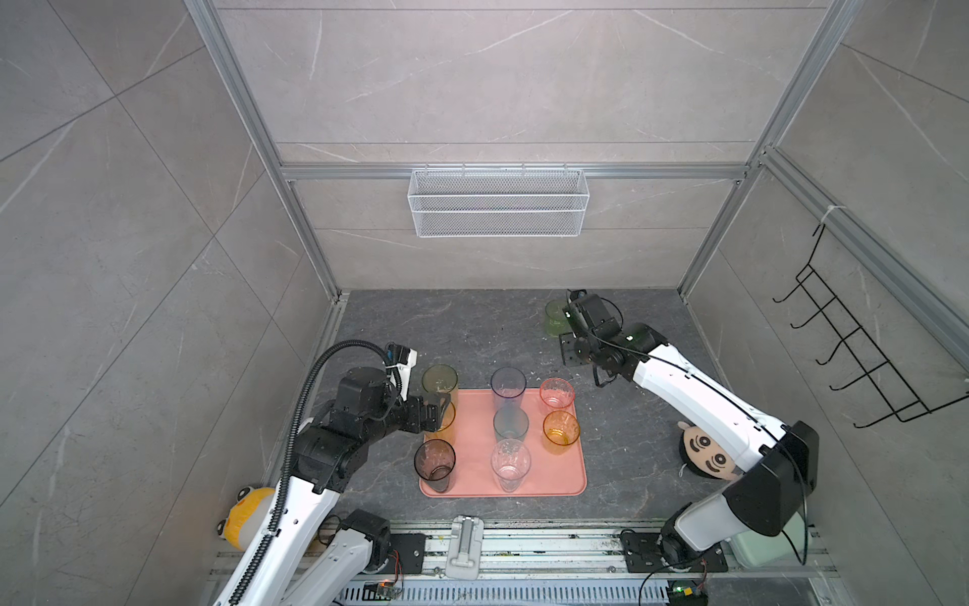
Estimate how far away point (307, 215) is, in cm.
105.7
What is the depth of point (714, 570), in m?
0.729
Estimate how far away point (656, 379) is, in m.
0.524
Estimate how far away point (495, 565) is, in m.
0.741
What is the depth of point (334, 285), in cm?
124.0
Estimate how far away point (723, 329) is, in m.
1.103
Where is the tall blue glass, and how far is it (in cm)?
(508, 383), 88.0 cm
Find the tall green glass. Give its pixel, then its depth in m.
(443, 377), 0.883 m
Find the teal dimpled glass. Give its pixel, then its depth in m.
(510, 422), 0.884 m
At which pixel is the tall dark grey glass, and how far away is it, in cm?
(434, 465), 83.3 cm
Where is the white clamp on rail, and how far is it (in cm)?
(463, 562), 71.9 cm
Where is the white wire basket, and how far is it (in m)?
(479, 210), 0.957 m
